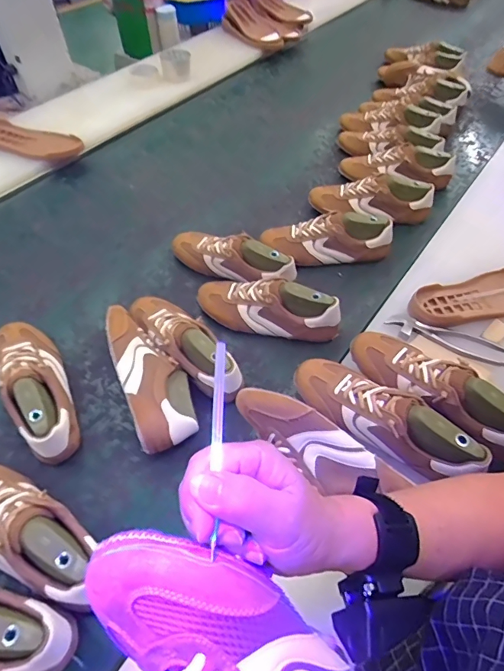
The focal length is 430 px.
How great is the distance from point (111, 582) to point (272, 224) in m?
0.861

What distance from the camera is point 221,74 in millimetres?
1392

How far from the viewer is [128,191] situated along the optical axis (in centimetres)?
105.9

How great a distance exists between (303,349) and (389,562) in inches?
19.60

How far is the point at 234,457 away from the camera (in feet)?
0.863

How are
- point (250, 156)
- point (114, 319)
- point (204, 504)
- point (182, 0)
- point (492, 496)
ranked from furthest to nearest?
point (182, 0) > point (250, 156) > point (114, 319) > point (492, 496) > point (204, 504)

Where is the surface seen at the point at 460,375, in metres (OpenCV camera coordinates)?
(0.280, 0.054, 0.572)

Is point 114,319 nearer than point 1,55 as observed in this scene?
Yes

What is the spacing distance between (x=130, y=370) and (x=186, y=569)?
0.458 m

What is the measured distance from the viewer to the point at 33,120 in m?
1.101

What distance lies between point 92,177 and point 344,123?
0.713m

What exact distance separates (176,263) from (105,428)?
365 millimetres

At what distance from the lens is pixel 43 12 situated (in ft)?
3.736

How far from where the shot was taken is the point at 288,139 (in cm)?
125.4

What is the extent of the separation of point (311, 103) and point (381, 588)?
1.407 m

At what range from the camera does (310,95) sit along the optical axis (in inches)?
53.80

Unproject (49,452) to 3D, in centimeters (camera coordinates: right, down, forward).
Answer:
(-27.9, 16.0, 62.0)

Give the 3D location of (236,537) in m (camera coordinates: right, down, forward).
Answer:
(-0.008, 0.113, 0.251)

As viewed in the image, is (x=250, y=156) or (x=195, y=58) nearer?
(x=250, y=156)

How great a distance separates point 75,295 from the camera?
845mm

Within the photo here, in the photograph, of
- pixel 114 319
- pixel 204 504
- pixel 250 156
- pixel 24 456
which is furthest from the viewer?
pixel 250 156

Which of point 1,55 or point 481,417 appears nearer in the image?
point 481,417

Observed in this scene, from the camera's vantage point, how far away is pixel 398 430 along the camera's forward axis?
1.763 feet
